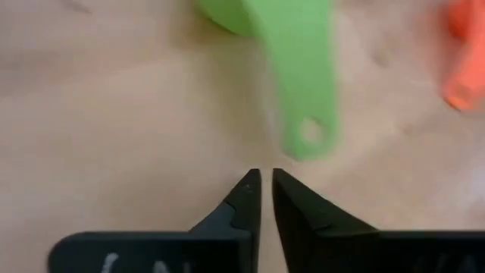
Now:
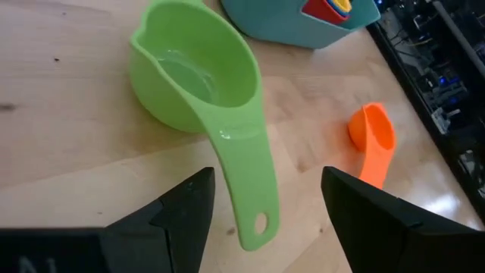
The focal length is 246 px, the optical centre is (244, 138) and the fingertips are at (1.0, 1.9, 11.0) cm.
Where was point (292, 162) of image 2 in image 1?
[366, 53]
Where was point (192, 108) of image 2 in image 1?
out of view
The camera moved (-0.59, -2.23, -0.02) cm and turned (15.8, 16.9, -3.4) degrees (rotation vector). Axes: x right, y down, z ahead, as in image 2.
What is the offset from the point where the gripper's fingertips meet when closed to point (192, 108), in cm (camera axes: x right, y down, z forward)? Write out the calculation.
Match in image 1: out of view, so can't triangulate
Depth: about 10.5 cm
Right of the camera = (x - centre x) * depth / focal length = (192 - 244) * 10.5 / 246 = -2.2 cm
Down from the camera = (y - centre y) * depth / focal length = (108 - 138) * 10.5 / 246 = -1.3 cm
From the fingertips = (right, down, depth) - fingertips = (-2.2, -1.3, 10.5) - (1.0, 1.9, 11.0) = (-3.2, -3.2, -0.5) cm
Between the fingers? no
